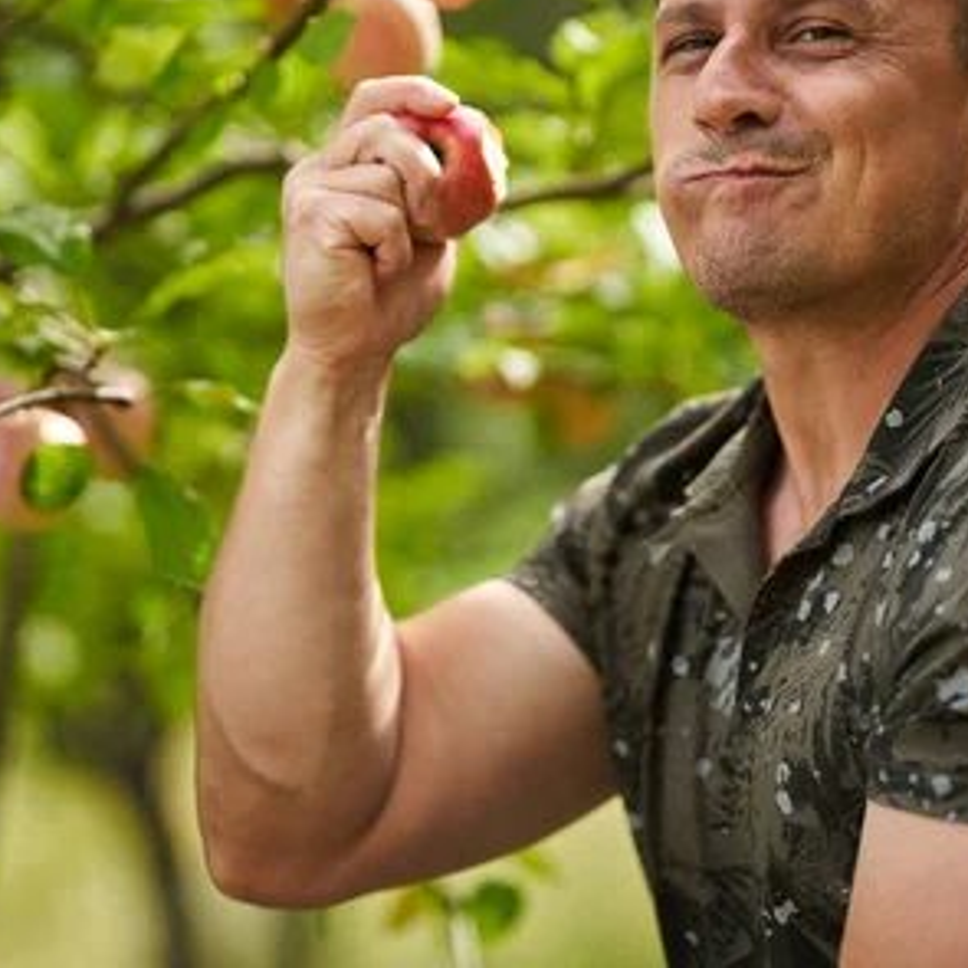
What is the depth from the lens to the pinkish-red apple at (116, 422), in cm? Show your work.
Opposite edges: (115, 364), (115, 478)
Actual size across the line of sight ≈ 5.6 cm
Apparent size = 478 - 364 = 114 px
Focal length ≈ 7090 px
Distance = focal length × actual size / apparent size = 7090 × 5.6 / 114 = 348.3 cm
